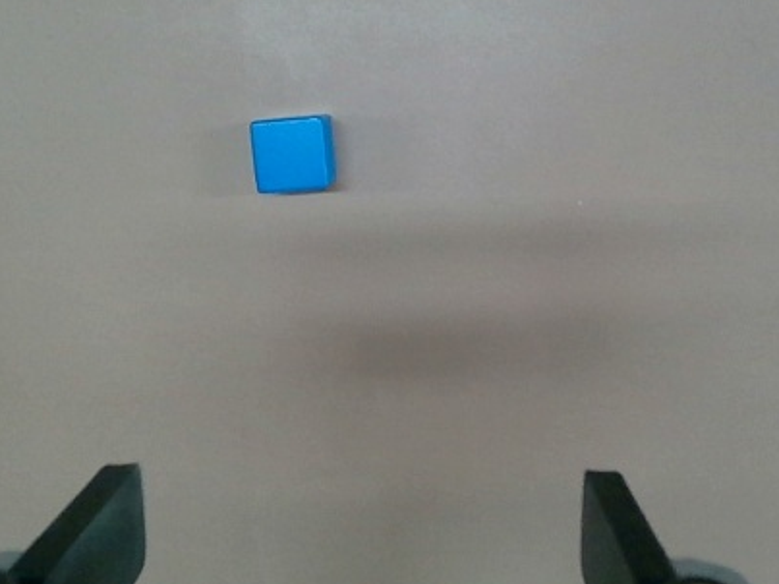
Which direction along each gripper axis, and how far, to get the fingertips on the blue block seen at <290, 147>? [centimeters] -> Left by 7.3 cm, up by 6.4 cm, forward by 35.7 cm.
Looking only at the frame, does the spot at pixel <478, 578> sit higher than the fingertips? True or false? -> False.
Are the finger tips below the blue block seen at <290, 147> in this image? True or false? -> True.
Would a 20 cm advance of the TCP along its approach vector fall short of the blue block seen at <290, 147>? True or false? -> True.
